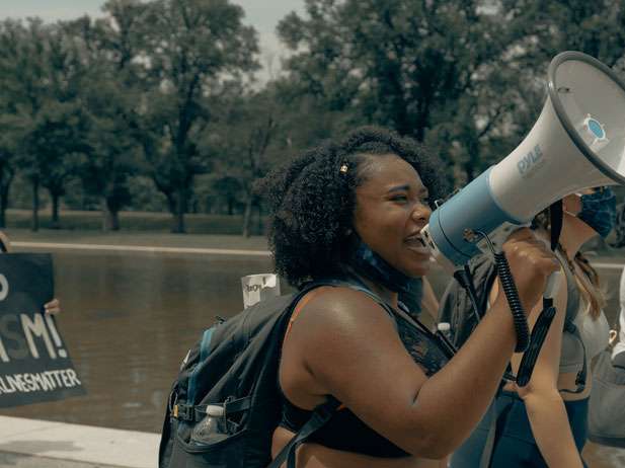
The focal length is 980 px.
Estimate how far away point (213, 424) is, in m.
2.020
